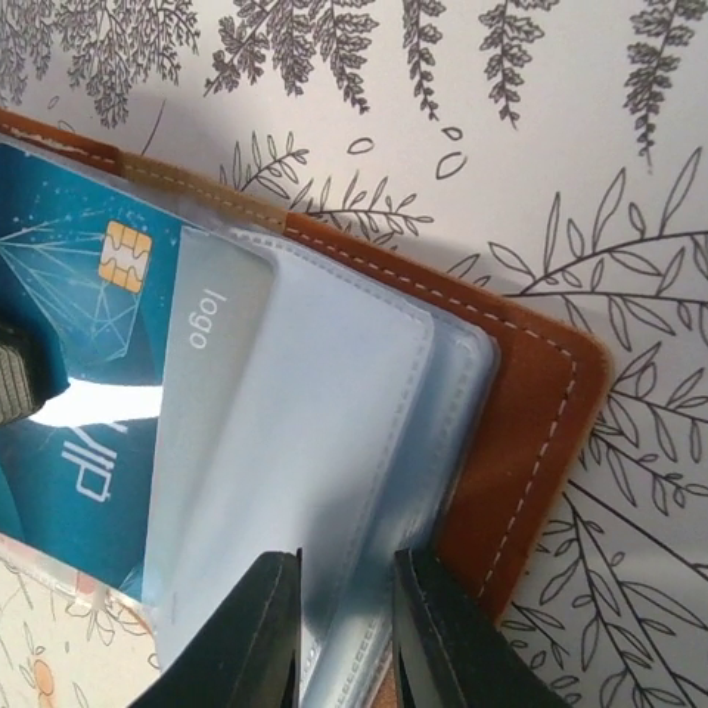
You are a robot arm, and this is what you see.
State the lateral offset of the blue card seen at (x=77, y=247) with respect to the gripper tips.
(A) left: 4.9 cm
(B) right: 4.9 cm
A
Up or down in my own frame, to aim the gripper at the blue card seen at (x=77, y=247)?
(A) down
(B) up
B
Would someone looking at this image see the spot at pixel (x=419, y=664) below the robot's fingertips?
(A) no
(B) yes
B
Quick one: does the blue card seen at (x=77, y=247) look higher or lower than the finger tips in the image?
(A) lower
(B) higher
B
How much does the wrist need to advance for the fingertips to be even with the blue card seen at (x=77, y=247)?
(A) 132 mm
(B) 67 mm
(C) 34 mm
C
